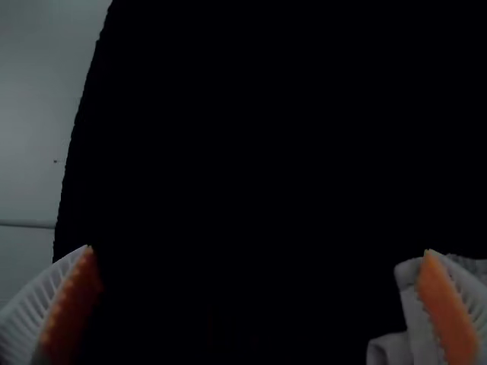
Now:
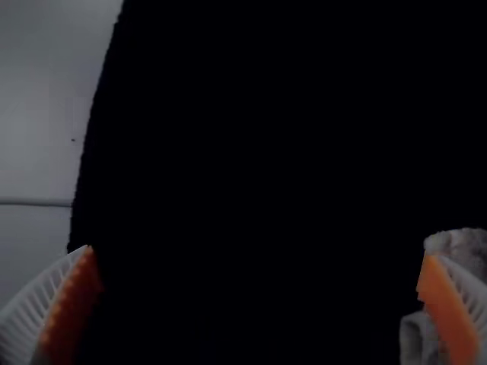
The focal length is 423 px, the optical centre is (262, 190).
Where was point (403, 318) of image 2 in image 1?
[370, 341]
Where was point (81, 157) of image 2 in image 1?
[62, 180]
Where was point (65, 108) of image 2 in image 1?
[46, 128]
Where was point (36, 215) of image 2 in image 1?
[22, 237]
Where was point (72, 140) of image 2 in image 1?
[54, 162]
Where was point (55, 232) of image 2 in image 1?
[40, 254]
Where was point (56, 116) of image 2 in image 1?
[38, 137]
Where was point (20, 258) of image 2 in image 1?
[9, 278]
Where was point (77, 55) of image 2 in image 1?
[57, 72]
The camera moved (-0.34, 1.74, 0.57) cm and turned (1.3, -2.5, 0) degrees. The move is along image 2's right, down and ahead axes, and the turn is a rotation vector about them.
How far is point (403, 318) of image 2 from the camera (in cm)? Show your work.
Same point in image 1: (370, 341)
Lens distortion: too large to triangulate
Depth ~ 17.9 cm
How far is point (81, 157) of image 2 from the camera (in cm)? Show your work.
Same point in image 1: (62, 180)
Lens distortion: too large to triangulate
Depth ~ 21.6 cm
